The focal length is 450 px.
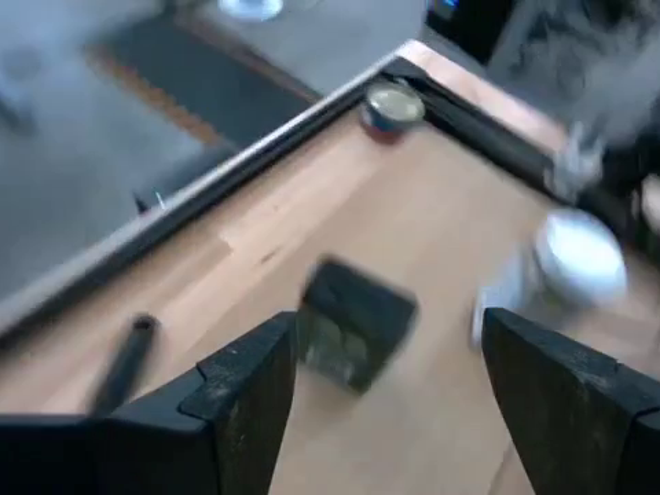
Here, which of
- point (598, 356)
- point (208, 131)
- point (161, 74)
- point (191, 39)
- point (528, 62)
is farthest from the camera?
point (528, 62)

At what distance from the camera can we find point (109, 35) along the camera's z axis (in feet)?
6.447

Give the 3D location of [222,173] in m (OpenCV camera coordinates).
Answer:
(-0.126, -0.086, 0.531)

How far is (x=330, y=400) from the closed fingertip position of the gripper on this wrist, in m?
0.331

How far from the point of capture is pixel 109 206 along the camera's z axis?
4.678 ft

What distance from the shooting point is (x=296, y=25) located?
2328 millimetres

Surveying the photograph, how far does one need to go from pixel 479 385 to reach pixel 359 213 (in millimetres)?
240

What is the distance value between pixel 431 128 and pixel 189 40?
5.753ft

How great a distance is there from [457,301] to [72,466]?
1.621ft

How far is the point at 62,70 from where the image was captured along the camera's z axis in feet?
5.727

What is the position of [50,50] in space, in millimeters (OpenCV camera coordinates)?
(-1129, -798, 1848)

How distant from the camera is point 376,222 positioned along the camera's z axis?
54.6cm

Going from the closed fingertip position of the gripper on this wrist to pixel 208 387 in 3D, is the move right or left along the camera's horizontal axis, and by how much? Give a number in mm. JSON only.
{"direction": "left", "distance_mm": 34}

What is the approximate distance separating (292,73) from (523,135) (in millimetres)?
1599

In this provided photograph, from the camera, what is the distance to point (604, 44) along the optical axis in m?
2.603

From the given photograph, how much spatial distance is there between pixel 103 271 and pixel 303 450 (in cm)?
25.5

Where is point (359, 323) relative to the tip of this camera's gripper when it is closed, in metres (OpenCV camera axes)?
(0.005, 0.033, 0.200)

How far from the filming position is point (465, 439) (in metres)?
0.413

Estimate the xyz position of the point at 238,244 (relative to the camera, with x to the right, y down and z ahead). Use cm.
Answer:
(-10.0, -0.4, 49.5)

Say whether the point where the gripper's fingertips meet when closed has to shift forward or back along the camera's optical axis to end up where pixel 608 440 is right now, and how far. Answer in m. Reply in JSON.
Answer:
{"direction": "back", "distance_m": 0.048}

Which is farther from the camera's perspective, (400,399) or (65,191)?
(65,191)

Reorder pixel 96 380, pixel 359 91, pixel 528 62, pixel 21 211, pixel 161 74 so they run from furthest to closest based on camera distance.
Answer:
pixel 528 62 > pixel 161 74 > pixel 21 211 > pixel 359 91 > pixel 96 380

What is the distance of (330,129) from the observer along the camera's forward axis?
2.048ft

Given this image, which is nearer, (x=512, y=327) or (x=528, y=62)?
(x=512, y=327)

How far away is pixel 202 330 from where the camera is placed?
0.434m

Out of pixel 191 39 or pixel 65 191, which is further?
pixel 191 39

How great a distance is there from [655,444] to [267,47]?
2357mm
